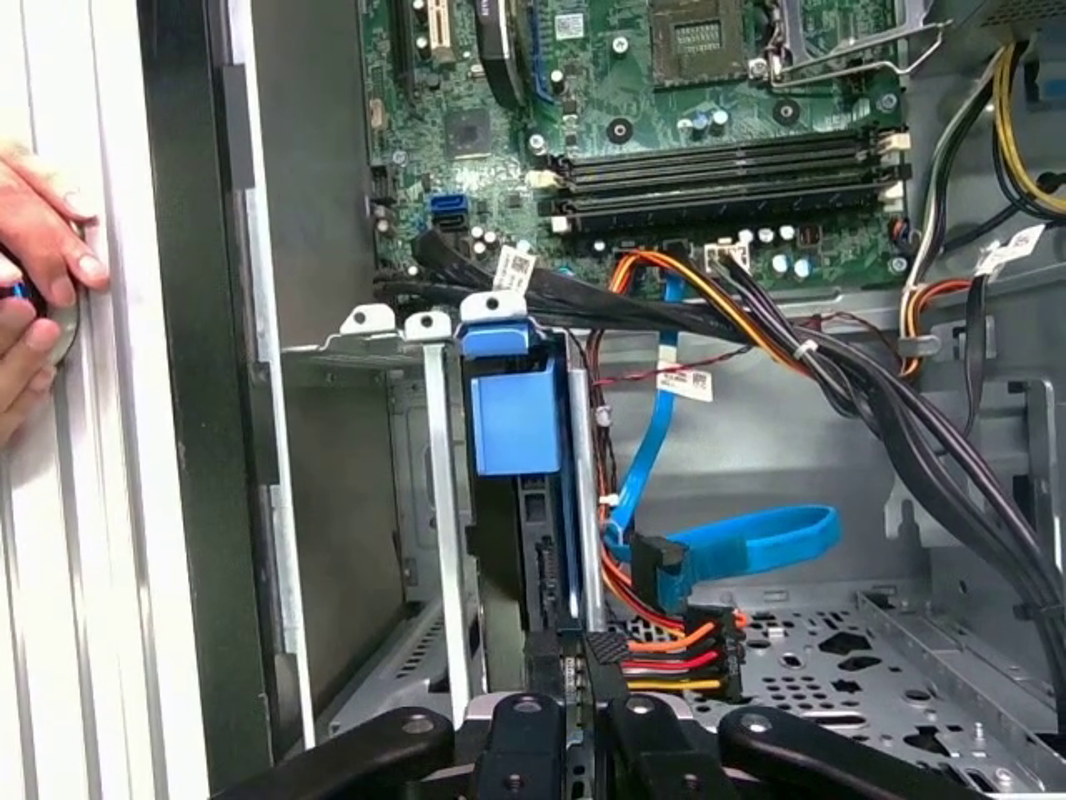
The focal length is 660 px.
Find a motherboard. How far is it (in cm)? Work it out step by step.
Location: (575, 132)
Endpoints: (370, 145), (908, 145)
Size in pixels = 908 - 370 = 538 px
Actual size ≈ 24.1 cm
Distance = focal length × actual size / size in pixels = 660 × 24.1 / 538 = 29.6 cm
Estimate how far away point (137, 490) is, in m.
0.361
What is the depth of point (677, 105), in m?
0.303
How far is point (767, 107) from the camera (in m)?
0.299
